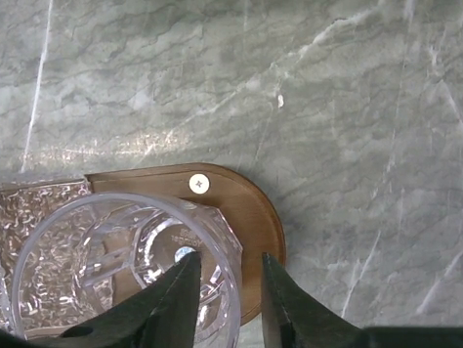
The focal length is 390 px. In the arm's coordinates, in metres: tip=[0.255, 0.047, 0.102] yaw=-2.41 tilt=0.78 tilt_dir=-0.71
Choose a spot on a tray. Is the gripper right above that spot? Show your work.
Tray: at (250, 212)
Going straight down, the gripper lands at: (249, 234)
Offset right in the image ~ 0.000 m
Offset up in the image ~ 0.012 m
Image right, in the arm's axes = (cos(yaw), sin(yaw)) = (cos(-2.41), sin(-2.41)) = (-0.744, -0.668)
Image up, in the arm's axes = (-sin(yaw), cos(yaw)) = (0.668, -0.744)
Move = offset right * image right + offset up * image up = 0.000 * (-0.744, -0.668) + 0.012 * (0.668, -0.744) = (0.008, -0.009) m
New position = tip + move = (0.255, 0.047) + (0.008, -0.009) = (0.263, 0.038) m
Length of the move = sqrt(0.008**2 + (-0.009)**2) = 0.012 m
Lined up (within 0.02 m)? 0.012 < 0.02, so yes
